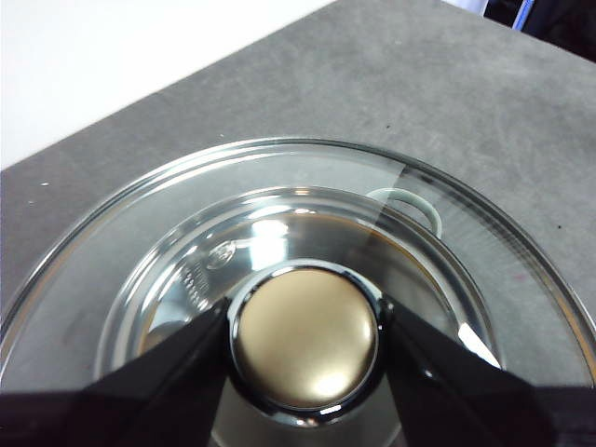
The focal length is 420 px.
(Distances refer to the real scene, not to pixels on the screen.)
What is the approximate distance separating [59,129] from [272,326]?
1.812 ft

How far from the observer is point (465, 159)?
54.8 cm

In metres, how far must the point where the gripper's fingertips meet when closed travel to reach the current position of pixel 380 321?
0.027

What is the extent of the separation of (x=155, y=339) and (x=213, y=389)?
83 mm

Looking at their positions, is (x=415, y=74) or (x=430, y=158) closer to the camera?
(x=430, y=158)

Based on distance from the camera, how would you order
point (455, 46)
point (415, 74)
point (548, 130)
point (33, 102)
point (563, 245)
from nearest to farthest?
1. point (563, 245)
2. point (33, 102)
3. point (548, 130)
4. point (415, 74)
5. point (455, 46)

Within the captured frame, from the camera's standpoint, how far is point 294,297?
115mm

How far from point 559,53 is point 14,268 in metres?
0.836

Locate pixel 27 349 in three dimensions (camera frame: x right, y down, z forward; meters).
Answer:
(-0.116, 0.053, 0.178)

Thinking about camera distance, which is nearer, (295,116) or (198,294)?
(198,294)

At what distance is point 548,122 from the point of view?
0.596m

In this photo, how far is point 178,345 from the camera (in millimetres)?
98

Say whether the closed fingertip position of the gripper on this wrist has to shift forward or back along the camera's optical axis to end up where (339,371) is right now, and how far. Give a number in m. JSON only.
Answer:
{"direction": "back", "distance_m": 0.027}

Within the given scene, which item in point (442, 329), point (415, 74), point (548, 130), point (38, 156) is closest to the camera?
point (442, 329)

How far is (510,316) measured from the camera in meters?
0.413

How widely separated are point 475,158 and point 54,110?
53.5 cm

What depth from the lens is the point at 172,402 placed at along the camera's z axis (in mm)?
89

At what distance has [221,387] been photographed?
0.123 m

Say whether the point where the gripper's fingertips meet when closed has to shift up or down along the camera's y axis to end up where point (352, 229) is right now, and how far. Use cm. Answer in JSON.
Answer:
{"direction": "up", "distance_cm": 2.4}

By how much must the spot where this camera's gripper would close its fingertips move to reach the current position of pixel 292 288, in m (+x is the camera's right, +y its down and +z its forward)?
(-0.003, -0.009, -0.016)

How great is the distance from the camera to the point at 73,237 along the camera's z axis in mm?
187

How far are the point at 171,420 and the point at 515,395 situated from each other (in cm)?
6.6

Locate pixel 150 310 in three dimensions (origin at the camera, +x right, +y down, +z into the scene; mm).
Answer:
(-69, 39, 191)

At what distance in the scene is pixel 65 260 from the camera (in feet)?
0.603

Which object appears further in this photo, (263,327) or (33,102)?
(33,102)

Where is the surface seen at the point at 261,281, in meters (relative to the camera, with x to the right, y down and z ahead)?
(-0.012, 0.016, 0.119)

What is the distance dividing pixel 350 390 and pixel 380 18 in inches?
30.80
